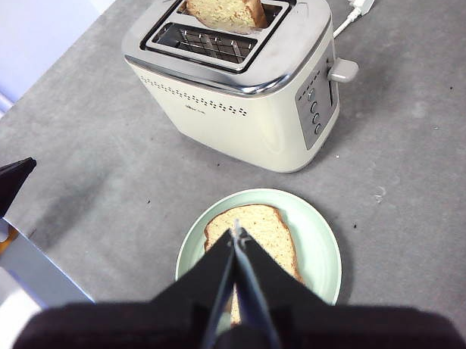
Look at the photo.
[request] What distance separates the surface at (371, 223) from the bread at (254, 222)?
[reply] Close to 14 centimetres.
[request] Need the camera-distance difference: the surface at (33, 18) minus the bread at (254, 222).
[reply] It's 75 centimetres deeper.
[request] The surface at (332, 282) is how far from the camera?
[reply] Roughly 38 centimetres.
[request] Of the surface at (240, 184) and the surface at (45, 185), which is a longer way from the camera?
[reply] I think the surface at (45, 185).
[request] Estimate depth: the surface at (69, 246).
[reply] Close to 53 centimetres.
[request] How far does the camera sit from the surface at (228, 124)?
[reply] Looks like 41 centimetres.
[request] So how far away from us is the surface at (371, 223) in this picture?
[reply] That's 41 centimetres.
